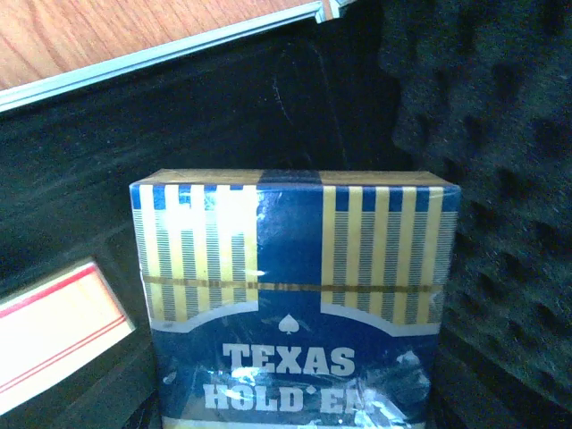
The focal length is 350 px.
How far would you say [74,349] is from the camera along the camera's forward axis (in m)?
0.12

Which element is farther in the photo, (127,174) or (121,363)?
(127,174)

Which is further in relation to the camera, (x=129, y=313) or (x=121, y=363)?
(x=129, y=313)

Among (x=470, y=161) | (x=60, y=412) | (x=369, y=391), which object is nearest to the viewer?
(x=60, y=412)

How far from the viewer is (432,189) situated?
0.06m

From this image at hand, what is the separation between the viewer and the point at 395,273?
2.58 inches

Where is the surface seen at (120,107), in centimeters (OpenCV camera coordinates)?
(-6.1, -3.9, 12.8)

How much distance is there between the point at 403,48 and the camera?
144 mm

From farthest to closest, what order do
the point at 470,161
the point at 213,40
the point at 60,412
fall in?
1. the point at 470,161
2. the point at 213,40
3. the point at 60,412

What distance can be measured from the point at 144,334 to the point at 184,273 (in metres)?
0.02

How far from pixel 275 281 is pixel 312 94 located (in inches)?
4.51

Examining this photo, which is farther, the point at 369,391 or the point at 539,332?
the point at 539,332

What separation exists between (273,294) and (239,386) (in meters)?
0.02

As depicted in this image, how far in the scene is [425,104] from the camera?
0.15 metres

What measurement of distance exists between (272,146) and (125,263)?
8.2 centimetres

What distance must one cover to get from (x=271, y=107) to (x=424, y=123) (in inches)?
2.70

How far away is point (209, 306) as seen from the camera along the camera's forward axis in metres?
0.07

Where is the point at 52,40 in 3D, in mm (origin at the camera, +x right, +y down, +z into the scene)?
(-83, -61, 122)

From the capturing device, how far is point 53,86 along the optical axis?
99 mm

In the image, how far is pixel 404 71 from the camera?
0.486 ft

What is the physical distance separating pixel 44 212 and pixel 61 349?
0.161ft

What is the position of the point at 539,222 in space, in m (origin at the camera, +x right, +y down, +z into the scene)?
(0.090, 0.003, 0.123)

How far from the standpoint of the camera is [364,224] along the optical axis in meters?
0.06
